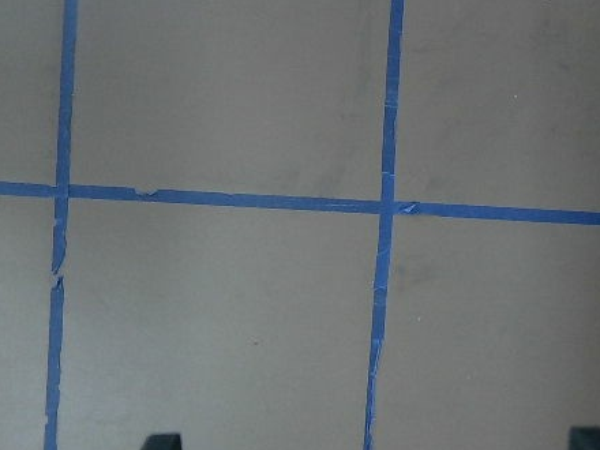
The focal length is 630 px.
Q1. Say the depth of the spot at pixel (319, 366). Report lengths in mm. A rough figure will do.
A1. 487 mm.

Q2. At what distance from the camera does the spot at pixel (228, 416) appear? Report lengths in mm. A rough figure will do.
A2. 490 mm.

Q3. What's the depth of the spot at pixel (237, 49) in this frame? Report lengths in mm. A rough figure will do.
A3. 475 mm.

Q4. what is distance of the spot at pixel (60, 94) to the camera
Report lengths in mm. A rough figure will do.
A4. 479 mm.

